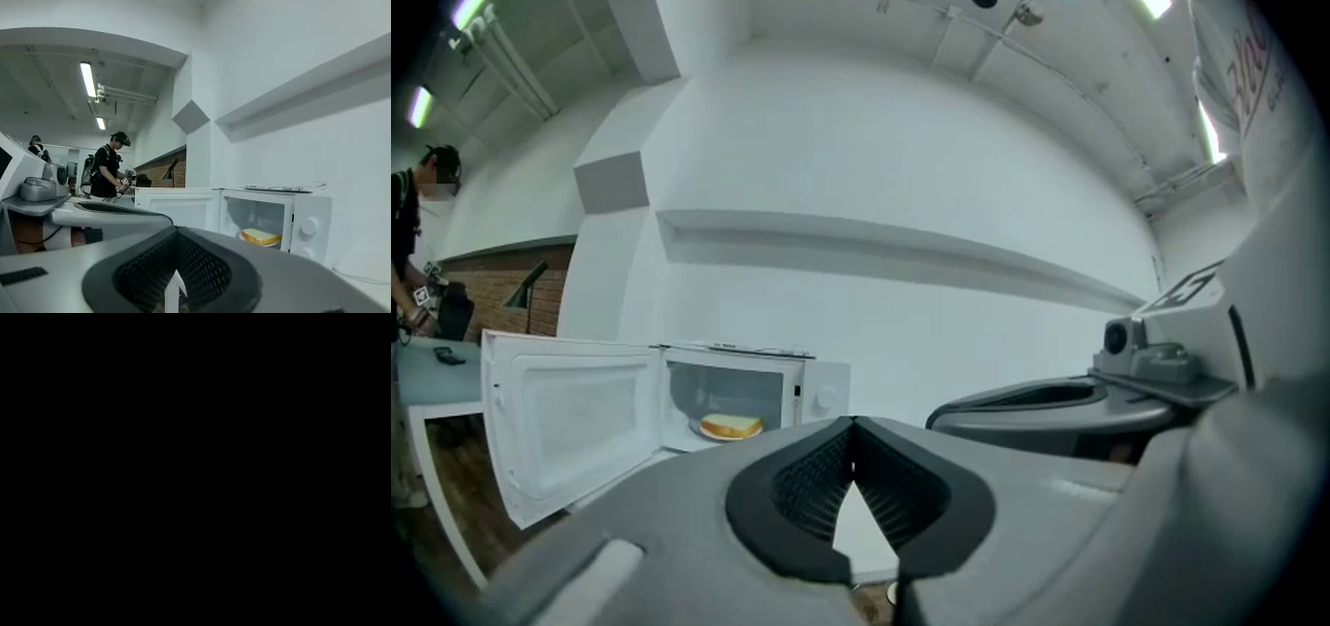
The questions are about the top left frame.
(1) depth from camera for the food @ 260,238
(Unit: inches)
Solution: Depth: 18.6 in.
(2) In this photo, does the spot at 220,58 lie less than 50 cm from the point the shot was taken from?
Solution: Nope
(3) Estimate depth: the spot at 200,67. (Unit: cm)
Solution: I'd say 113.3 cm.
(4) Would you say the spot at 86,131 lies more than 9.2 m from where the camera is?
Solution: Nope
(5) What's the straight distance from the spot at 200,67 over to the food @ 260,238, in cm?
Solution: 124.8 cm or so.
